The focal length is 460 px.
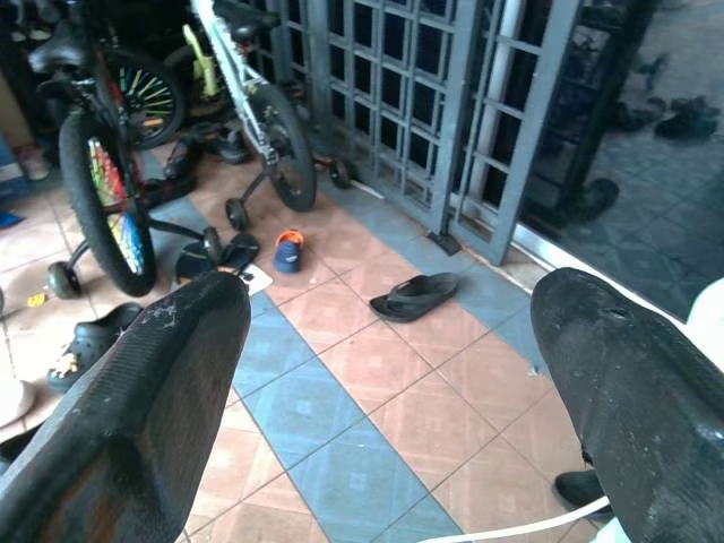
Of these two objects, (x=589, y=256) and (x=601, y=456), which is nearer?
(x=601, y=456)

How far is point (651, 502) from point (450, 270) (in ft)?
4.184

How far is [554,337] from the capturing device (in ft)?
0.296

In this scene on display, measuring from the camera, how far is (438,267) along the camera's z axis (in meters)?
1.333

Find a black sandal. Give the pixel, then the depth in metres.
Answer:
(416,298), 1.184 metres

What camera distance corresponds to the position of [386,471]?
2.975ft

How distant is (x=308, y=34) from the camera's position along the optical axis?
5.093ft

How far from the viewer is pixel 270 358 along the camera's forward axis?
1105 millimetres

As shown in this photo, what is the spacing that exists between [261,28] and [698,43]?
1022 mm

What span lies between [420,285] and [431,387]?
28.1 centimetres

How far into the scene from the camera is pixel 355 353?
1113mm

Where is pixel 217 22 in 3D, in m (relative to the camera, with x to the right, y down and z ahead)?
(-0.443, -0.753, 1.380)

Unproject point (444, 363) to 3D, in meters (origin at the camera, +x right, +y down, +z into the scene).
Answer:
(0.188, 0.219, 1.089)

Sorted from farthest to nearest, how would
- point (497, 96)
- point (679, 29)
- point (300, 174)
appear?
point (300, 174) > point (497, 96) > point (679, 29)

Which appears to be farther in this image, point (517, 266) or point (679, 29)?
point (517, 266)

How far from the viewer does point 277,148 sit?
4.517 ft

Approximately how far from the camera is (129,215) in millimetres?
1129

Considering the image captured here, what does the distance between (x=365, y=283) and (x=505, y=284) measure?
0.388 meters
